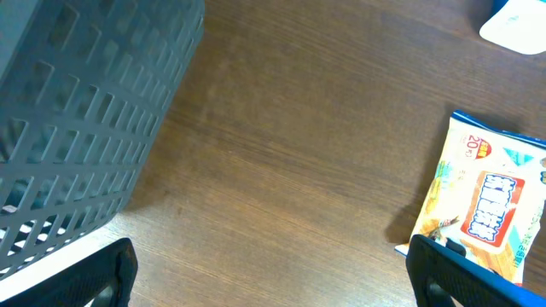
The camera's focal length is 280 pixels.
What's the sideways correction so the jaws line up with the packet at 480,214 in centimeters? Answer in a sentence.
Measured sideways from the fingers, the position of the packet at 480,214 is 27.1cm right.

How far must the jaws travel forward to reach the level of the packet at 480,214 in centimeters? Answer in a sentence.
Counting only the direction the gripper points, the packet at 480,214 is ahead of the jaw tips by 21.7cm.

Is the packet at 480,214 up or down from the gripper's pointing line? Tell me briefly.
It's down in the gripper's frame.

